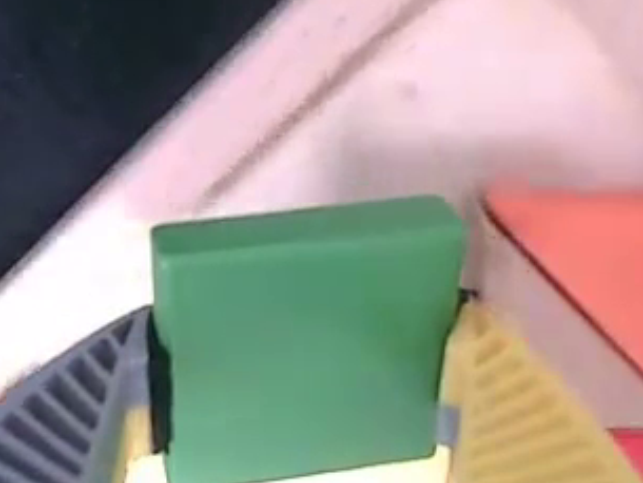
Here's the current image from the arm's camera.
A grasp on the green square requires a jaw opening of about 3.7cm.
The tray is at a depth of 13.3cm.
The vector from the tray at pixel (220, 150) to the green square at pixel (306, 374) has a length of 3.3cm.
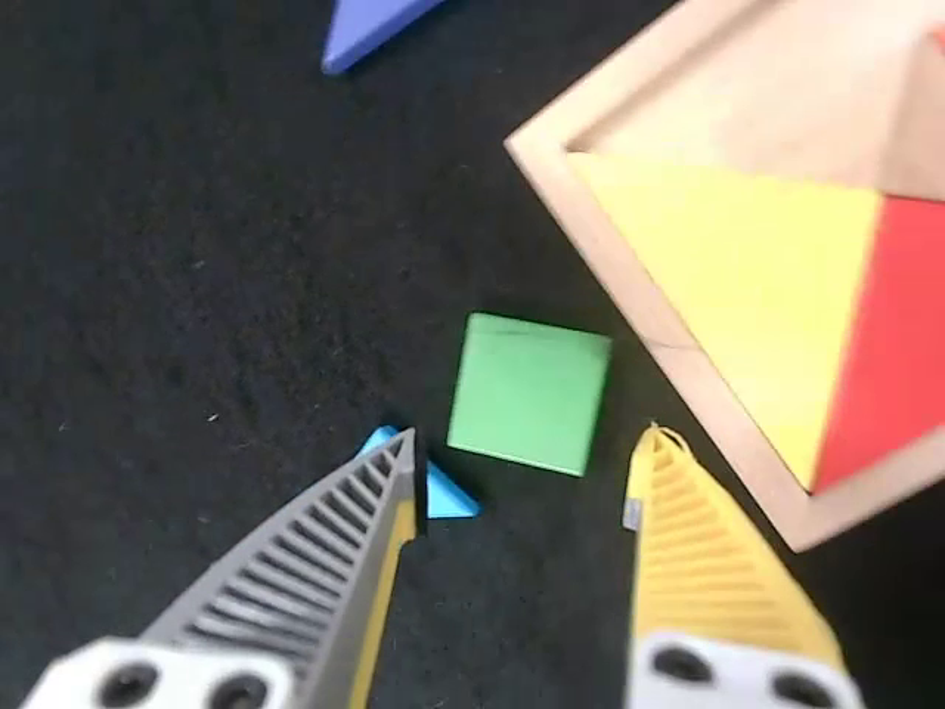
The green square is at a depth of 16.6cm.
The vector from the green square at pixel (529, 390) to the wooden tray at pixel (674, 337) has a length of 3.7cm.
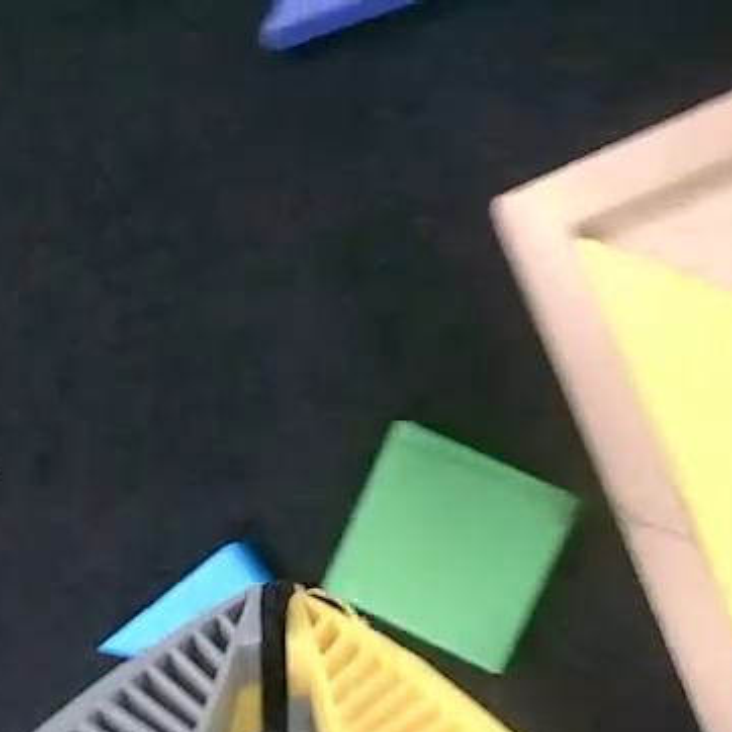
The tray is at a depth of 16.4cm.
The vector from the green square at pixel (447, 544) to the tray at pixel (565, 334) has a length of 4.3cm.
